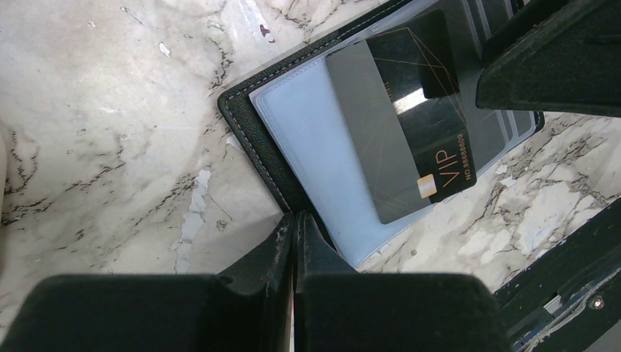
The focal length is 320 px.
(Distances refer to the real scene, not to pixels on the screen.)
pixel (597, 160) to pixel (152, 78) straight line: 28 centimetres.
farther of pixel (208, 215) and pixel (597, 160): Pixel (597, 160).
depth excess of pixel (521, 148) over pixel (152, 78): 7 centimetres.
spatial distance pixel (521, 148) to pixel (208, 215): 18 centimetres.
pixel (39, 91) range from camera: 11 centimetres.
